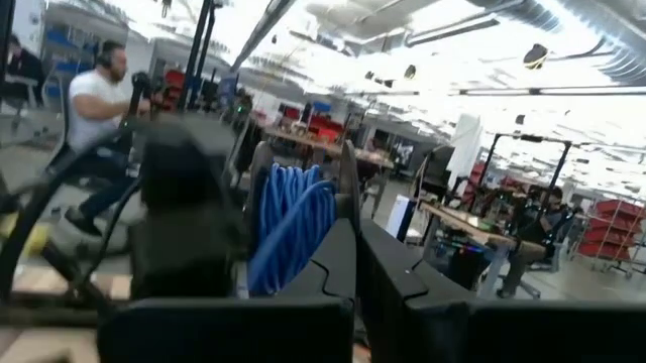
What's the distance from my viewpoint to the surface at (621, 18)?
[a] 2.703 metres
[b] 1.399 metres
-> a
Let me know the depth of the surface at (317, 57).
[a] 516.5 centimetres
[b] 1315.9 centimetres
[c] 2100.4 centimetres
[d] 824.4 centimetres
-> a
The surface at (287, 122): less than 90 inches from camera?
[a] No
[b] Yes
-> a
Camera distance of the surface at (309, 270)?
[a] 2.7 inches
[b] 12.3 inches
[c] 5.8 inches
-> a
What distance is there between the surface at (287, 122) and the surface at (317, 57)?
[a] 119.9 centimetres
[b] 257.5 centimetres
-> a
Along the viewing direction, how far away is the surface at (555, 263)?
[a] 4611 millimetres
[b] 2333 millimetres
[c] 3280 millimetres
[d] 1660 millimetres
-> c
